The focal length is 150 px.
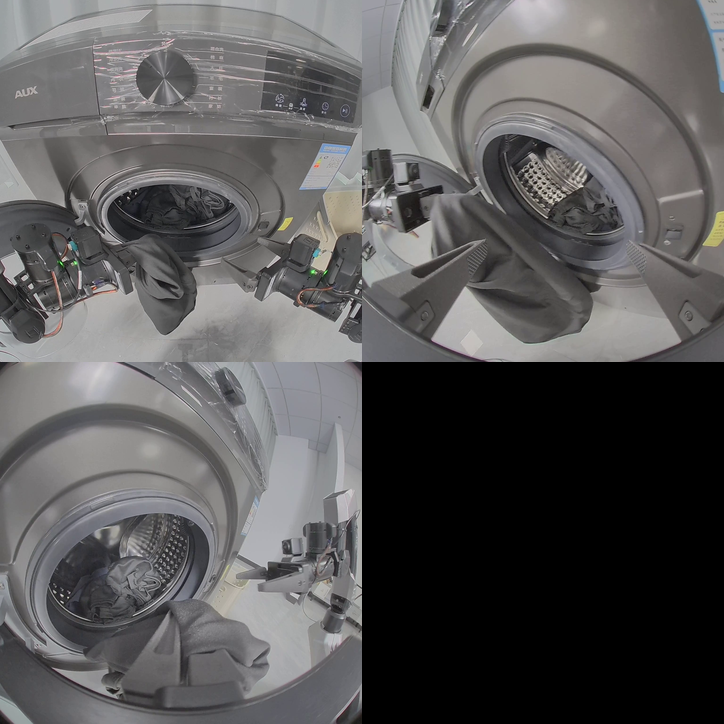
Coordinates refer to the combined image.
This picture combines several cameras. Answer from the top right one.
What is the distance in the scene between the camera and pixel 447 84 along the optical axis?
0.621 feet

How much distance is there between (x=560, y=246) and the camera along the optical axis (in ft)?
1.16

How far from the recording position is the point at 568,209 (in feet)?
1.23

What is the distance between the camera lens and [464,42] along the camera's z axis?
0.12m

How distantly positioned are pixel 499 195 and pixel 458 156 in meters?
0.14

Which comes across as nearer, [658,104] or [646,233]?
[658,104]

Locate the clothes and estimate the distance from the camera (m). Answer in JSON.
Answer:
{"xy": [587, 211], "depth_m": 0.383}

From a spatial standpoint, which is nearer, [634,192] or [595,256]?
[634,192]

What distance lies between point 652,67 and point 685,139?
54 mm

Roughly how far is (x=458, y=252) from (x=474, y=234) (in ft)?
0.35

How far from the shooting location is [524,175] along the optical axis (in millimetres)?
570

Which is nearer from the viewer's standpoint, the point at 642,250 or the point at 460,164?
the point at 642,250

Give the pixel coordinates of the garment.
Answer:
[518, 286]

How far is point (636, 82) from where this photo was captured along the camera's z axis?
75 millimetres

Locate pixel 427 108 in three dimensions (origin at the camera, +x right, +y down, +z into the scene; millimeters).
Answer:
(-297, -176, 301)

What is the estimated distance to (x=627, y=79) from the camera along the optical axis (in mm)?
77

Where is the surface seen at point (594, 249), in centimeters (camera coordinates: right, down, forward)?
(10.9, 15.3, 30.5)

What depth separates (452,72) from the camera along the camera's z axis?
0.538 ft

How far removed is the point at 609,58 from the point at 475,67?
15.0cm
